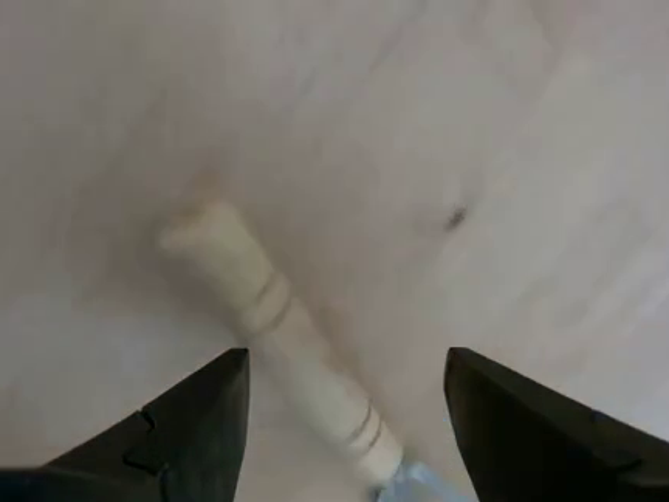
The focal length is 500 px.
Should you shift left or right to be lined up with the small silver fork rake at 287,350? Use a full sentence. To line up with the small silver fork rake at 287,350, the gripper must shift left.
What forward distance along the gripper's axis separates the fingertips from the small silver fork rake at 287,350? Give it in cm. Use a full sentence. To be level with the small silver fork rake at 287,350, the gripper must still advance 3 centimeters.
